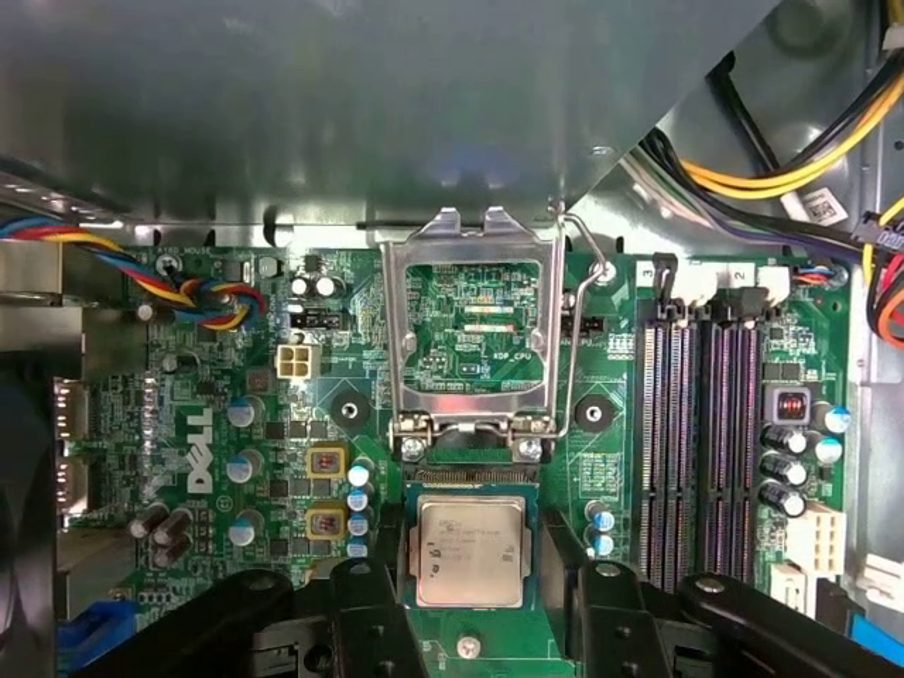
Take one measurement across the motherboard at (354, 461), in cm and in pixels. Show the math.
Actual size ~ 24.0 cm
Endpoints: (65, 457), (842, 469)
Apparent size = sqrt((842 - 65)**2 + (469 - 457)**2) = 777 px
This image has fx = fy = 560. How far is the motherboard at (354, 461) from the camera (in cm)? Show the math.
Depth = focal length * actual size / apparent size = 560 * 24.0 / 777 = 17.3 cm
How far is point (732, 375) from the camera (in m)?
0.167
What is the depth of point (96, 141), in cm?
10.1
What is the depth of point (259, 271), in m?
0.169
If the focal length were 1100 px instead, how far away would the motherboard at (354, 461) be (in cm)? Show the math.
Depth = focal length * actual size / apparent size = 1100 * 24.0 / 777 = 34.0 cm
